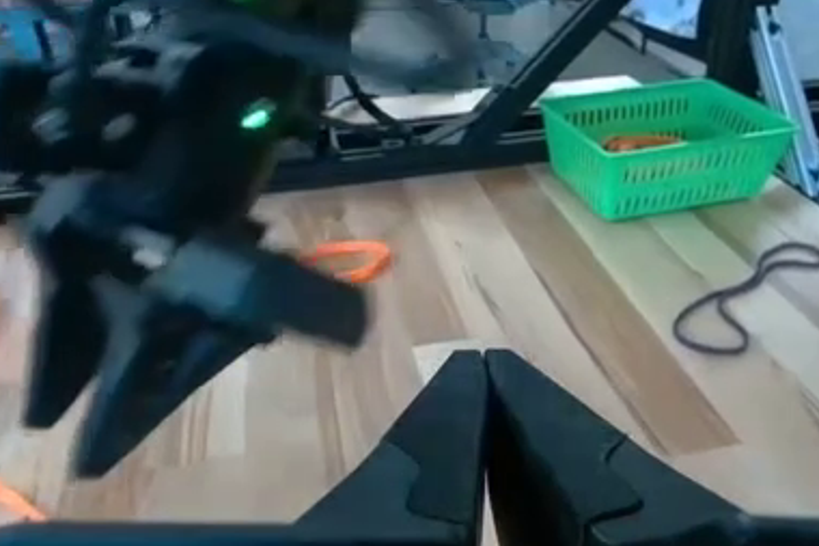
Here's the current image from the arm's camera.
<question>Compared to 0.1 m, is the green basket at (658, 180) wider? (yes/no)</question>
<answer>Yes</answer>
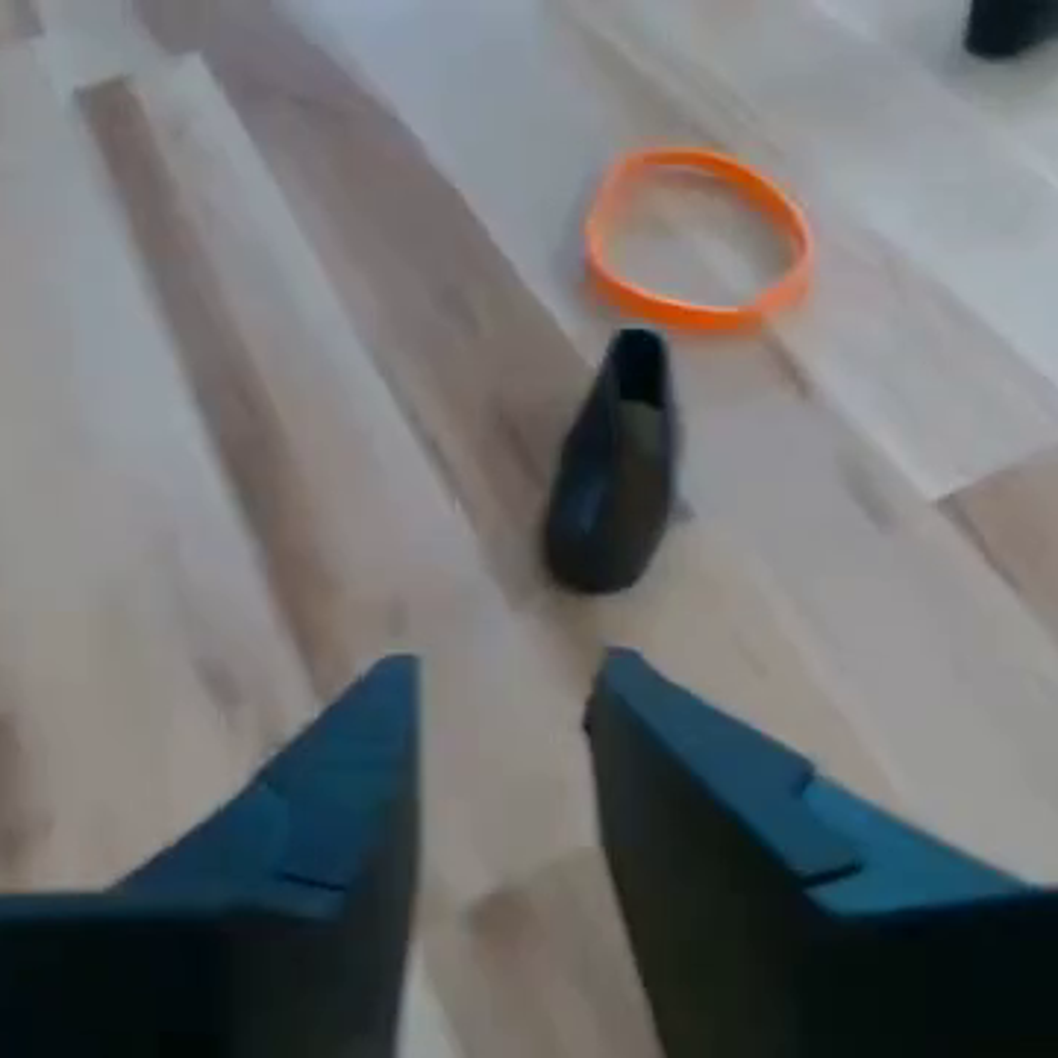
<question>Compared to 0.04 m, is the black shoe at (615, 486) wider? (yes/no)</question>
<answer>No</answer>
